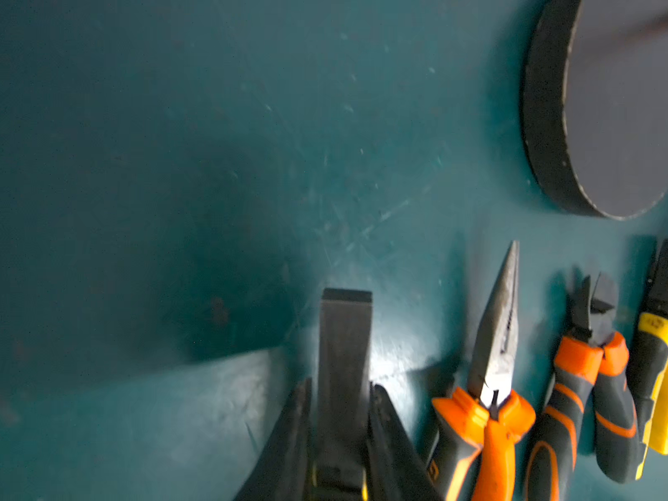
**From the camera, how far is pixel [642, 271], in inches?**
roughly 7.7 in

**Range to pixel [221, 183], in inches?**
roughly 3.7 in

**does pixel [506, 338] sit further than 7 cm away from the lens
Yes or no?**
yes

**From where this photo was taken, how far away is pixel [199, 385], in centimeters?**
roughly 10.3 cm

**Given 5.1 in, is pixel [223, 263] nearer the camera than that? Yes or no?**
yes

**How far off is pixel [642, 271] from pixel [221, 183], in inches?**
roughly 10.9 in

